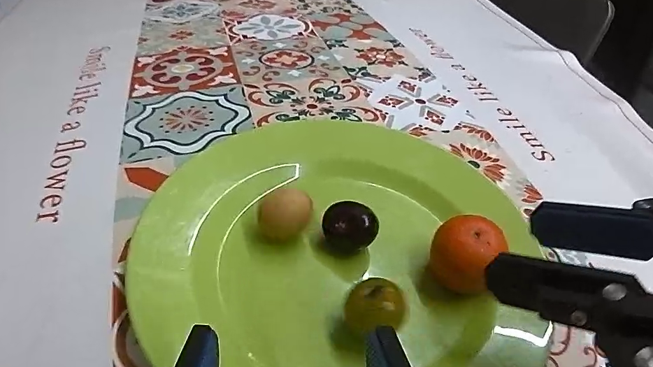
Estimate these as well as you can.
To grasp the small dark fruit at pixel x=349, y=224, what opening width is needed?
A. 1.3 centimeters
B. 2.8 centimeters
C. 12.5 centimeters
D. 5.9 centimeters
B. 2.8 centimeters
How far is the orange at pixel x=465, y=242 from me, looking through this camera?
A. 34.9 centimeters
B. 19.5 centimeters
B. 19.5 centimeters
